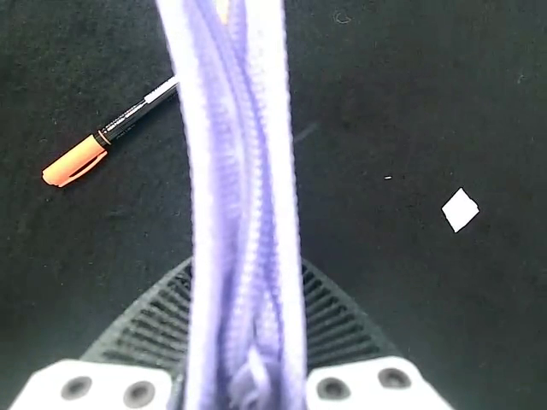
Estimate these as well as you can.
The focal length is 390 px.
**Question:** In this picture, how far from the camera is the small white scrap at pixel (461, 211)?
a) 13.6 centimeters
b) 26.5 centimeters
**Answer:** b

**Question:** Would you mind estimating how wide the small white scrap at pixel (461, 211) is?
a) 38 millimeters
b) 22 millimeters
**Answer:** b

